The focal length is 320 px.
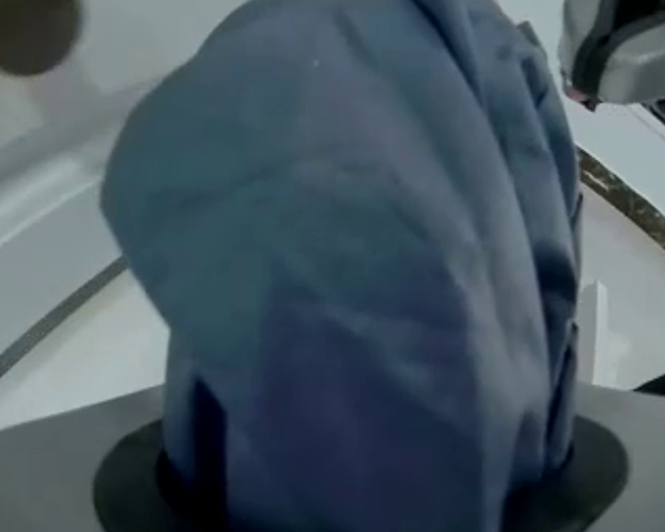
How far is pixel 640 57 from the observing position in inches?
2.65

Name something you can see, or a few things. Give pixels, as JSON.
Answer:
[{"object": "brass knob", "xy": [30, 22]}, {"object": "folded blue umbrella", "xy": [367, 308]}]

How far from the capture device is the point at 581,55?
79 millimetres

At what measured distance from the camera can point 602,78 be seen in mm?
75

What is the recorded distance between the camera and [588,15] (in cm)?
8.2

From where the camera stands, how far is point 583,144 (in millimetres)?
810

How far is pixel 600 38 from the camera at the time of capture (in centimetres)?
7.6
